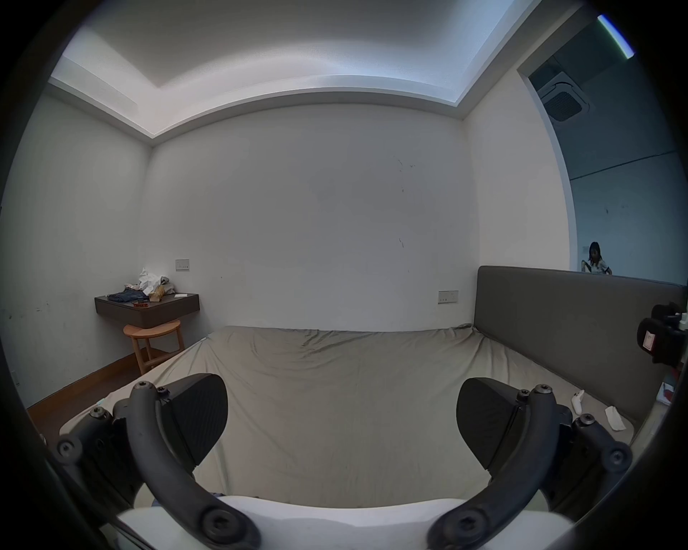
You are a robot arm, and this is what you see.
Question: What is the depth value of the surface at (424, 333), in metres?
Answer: around 1.36 m

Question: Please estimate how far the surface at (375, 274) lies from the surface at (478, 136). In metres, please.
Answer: around 1.46 m

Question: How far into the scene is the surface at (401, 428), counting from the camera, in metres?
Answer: around 0.51 m

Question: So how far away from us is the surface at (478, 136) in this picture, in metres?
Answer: around 1.18 m

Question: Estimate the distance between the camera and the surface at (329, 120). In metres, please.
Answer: around 1.33 m

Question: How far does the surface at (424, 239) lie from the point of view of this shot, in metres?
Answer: around 1.39 m

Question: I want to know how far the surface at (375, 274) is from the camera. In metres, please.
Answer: around 1.41 m

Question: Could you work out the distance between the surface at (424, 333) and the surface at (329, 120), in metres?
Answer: around 1.81 m

